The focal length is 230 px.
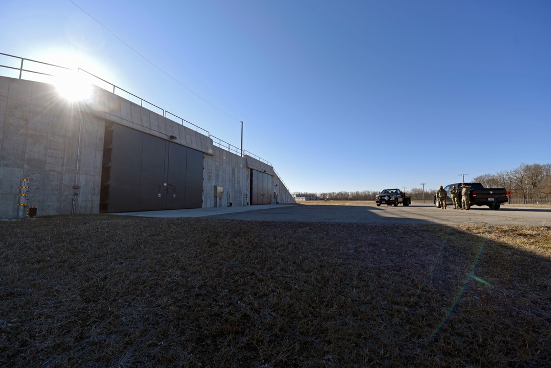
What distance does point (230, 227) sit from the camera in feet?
22.5

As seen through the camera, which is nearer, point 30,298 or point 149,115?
point 30,298

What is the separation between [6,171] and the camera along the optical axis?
9.35 m

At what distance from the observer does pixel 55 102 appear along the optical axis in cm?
1083

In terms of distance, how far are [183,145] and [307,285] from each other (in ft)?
57.4

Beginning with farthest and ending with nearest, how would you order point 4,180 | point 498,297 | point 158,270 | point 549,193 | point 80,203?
1. point 549,193
2. point 80,203
3. point 4,180
4. point 158,270
5. point 498,297

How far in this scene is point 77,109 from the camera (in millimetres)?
11531

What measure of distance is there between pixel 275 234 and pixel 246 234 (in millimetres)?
724

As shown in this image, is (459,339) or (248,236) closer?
(459,339)

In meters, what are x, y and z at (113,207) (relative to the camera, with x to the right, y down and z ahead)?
(-8.95, 1.33, 12.93)

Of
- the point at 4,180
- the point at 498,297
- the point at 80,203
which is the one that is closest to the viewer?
the point at 498,297

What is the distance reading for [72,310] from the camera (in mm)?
2924

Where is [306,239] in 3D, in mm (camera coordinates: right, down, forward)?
(732, 1301, 5492)

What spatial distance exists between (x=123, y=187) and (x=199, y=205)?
7084mm

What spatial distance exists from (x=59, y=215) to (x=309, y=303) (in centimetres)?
1258

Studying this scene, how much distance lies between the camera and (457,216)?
9555 millimetres

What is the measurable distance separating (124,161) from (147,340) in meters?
13.8

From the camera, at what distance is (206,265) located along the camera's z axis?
4137mm

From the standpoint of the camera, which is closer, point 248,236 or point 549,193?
point 248,236

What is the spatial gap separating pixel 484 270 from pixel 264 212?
36.8ft

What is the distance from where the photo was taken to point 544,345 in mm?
2266

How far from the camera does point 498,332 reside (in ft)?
8.04

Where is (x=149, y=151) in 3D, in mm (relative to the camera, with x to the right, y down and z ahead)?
(-8279, -2120, 15367)
